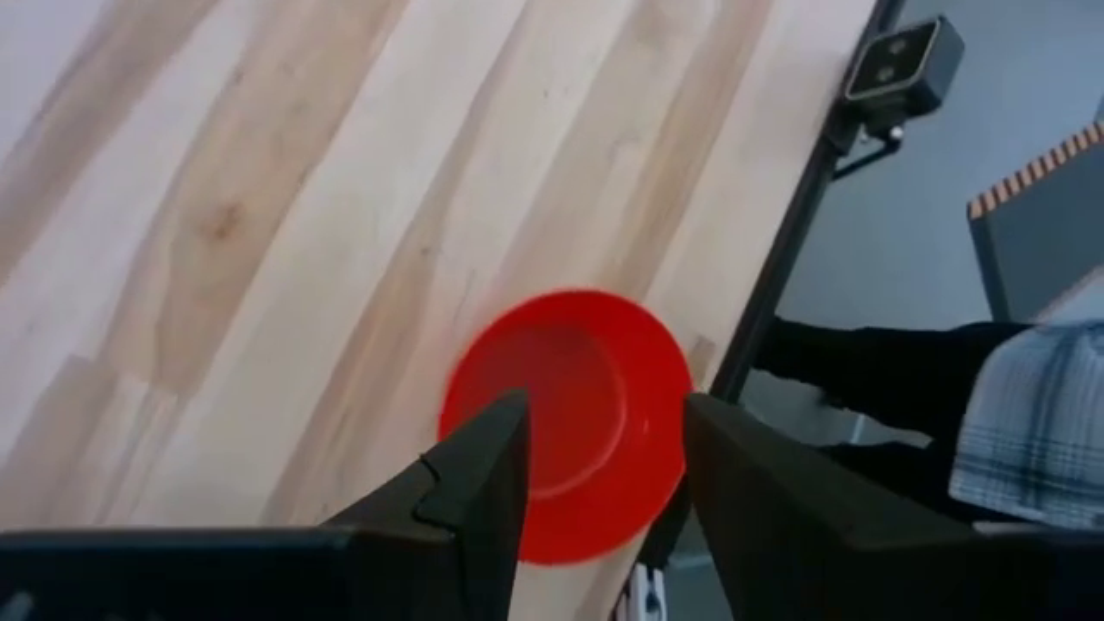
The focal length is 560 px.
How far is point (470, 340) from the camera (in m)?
0.268
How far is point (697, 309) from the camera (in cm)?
32.5
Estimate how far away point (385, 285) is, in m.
0.251
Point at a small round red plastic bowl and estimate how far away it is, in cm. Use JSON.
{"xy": [577, 347], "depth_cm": 28.3}
